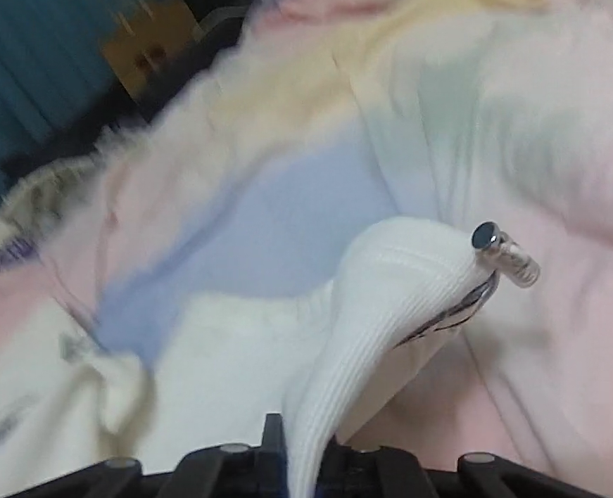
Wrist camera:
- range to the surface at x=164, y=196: 45.7 cm
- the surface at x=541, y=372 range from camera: 18.7 cm
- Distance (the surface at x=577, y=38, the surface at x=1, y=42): 159.6 cm
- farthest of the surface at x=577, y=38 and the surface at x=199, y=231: the surface at x=199, y=231
